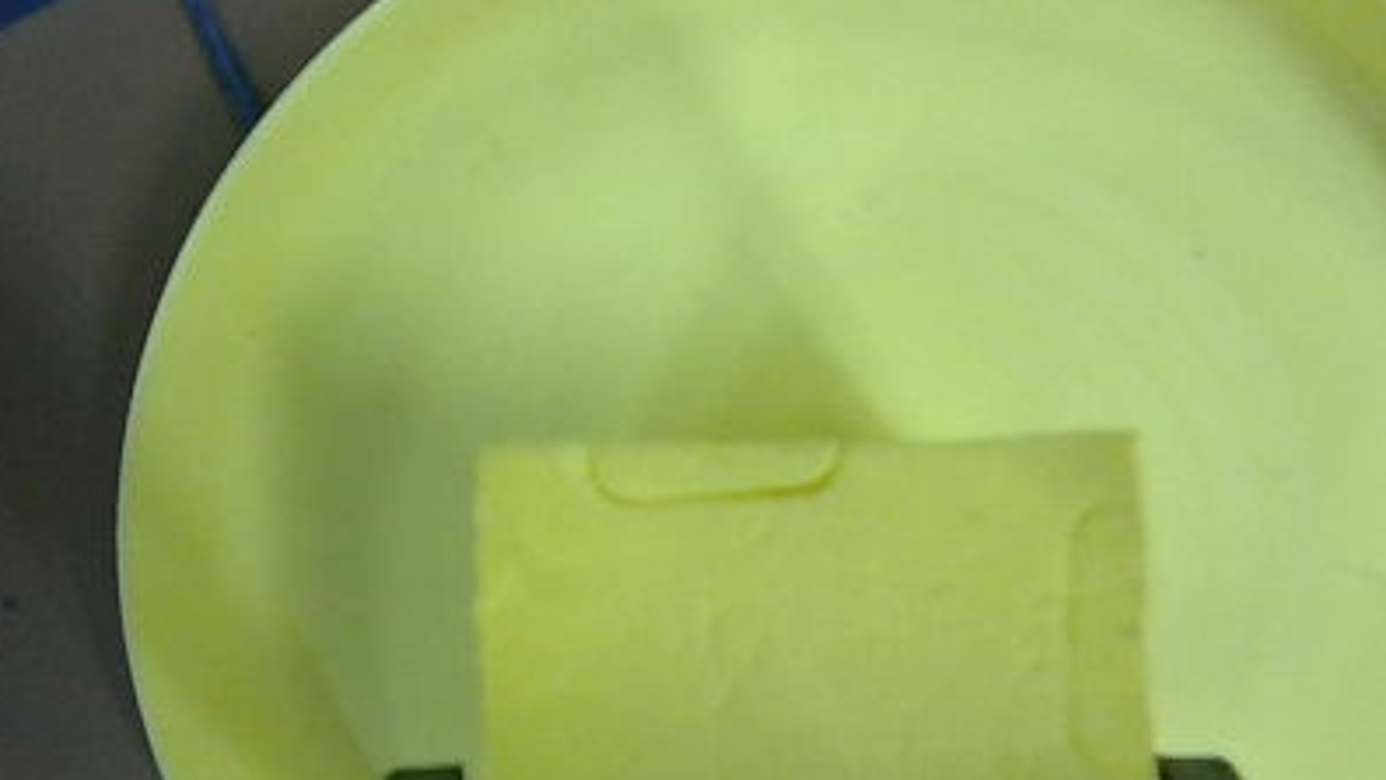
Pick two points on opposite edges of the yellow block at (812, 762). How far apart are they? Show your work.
Real size ≈ 5.8 cm
Edge pixels: (481, 762), (1153, 762)
Apparent size = 1153 - 481 = 672 px
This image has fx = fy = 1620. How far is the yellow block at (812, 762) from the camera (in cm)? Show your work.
Distance from the camera = focal length * real size / apparent size = 1620 * 5.8 / 672 = 14.0 cm
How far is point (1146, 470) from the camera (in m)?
0.207
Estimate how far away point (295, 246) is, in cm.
20.3
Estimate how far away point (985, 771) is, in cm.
13.9
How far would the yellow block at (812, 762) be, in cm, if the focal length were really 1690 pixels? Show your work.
Distance from the camera = focal length * real size / apparent size = 1690 * 5.8 / 672 = 14.6 cm
